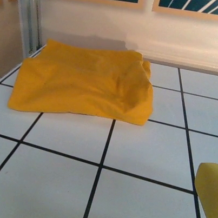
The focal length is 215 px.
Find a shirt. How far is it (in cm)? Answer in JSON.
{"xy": [82, 80], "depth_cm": 29.8}
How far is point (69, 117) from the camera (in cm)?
29.8
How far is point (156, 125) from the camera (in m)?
0.298
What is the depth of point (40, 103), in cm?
29.0
